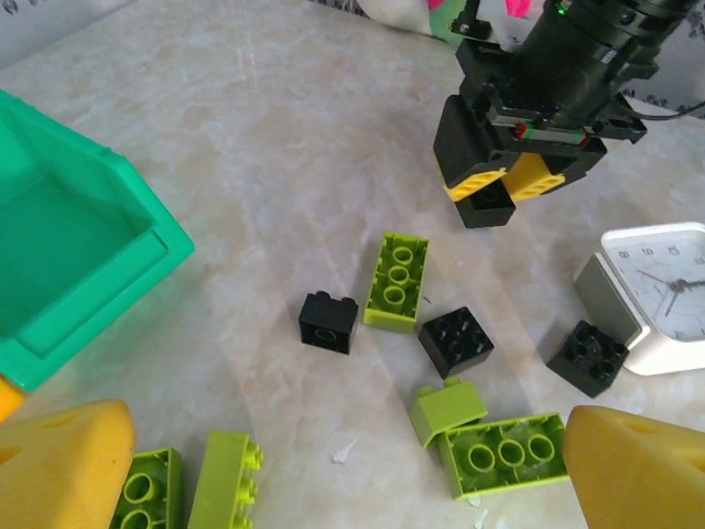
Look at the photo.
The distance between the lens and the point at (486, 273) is 307 mm.
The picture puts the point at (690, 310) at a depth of 255 mm.
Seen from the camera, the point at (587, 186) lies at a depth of 359 mm.
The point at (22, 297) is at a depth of 284 mm.
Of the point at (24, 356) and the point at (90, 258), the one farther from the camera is the point at (90, 258).
